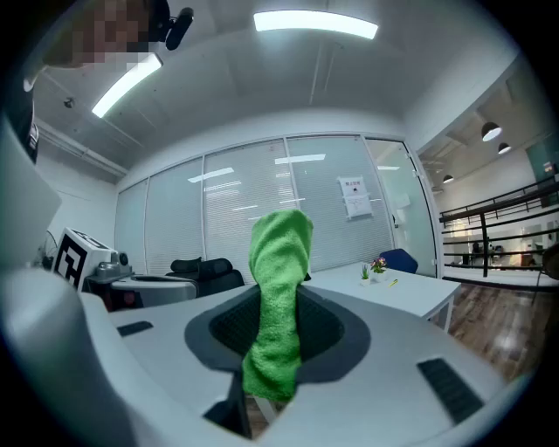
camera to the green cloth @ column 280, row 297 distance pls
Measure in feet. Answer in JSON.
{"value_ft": 0.3}
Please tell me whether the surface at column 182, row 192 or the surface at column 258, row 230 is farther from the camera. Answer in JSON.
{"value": "surface at column 182, row 192"}
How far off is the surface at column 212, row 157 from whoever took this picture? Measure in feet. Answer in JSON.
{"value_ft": 5.0}
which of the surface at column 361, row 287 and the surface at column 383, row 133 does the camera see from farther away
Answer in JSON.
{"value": "surface at column 383, row 133"}
